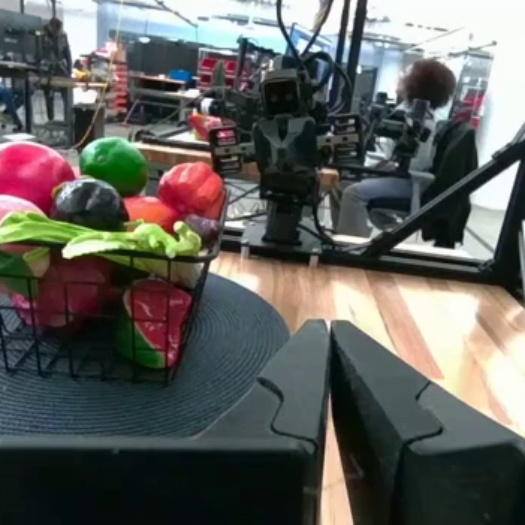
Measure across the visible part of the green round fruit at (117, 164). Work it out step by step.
Physical size ~ 6.7 cm
Edge pixels: (86, 147), (146, 180)
Apparent size = sqrt((146 - 86)**2 + (180 - 147)**2) = 68 px
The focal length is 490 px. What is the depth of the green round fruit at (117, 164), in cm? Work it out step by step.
Depth = focal length * physical size / apparent size = 490 * 6.7 / 68 = 48.3 cm
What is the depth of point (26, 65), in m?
4.901
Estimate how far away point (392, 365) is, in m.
0.080
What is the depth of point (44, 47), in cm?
493.4
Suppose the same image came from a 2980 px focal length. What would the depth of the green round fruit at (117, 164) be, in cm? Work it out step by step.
Depth = focal length * physical size / apparent size = 2980 * 6.7 / 68 = 293.6 cm
